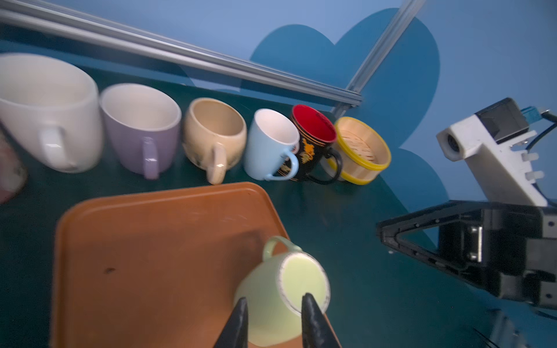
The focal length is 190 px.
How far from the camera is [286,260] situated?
167 millimetres

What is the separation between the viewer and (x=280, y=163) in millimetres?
345

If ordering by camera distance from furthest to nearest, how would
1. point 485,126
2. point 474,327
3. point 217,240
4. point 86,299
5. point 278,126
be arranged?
point 474,327
point 278,126
point 217,240
point 86,299
point 485,126

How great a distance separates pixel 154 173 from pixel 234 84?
1.148ft

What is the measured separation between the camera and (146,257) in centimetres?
22.6

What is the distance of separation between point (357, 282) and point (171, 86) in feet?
1.688

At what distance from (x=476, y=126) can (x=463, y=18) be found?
52.2 cm

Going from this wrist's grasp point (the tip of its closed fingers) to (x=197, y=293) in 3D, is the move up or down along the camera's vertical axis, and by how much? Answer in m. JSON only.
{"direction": "down", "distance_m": 0.064}

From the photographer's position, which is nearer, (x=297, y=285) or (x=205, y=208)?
(x=297, y=285)

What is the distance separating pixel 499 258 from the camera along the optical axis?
15.0 cm

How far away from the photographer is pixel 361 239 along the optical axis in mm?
405

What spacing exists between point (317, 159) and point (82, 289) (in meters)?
0.363

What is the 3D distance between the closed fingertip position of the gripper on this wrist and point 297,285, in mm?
72

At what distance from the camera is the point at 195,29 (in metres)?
0.399

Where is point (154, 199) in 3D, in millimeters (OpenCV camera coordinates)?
(-164, 14, 265)

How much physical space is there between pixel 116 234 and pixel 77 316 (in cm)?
7.6

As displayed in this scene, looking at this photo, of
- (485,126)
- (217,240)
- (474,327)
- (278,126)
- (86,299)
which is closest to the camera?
(485,126)

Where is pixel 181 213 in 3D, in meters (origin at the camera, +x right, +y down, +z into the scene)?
(-0.130, 0.032, 0.271)

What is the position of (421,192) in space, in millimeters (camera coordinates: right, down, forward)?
(418, 10, 554)

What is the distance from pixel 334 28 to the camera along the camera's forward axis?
52.5cm

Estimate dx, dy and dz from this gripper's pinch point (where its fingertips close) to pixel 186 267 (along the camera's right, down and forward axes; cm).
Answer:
(-10.7, 3.9, 14.2)

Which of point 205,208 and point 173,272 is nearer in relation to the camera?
point 173,272

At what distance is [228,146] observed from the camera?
0.289 metres

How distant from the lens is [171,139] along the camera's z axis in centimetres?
26.4

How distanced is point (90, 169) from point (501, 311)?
87.6cm

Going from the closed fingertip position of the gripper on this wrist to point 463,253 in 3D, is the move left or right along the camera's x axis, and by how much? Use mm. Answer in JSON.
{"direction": "right", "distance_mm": 163}

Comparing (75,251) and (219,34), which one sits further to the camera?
(219,34)
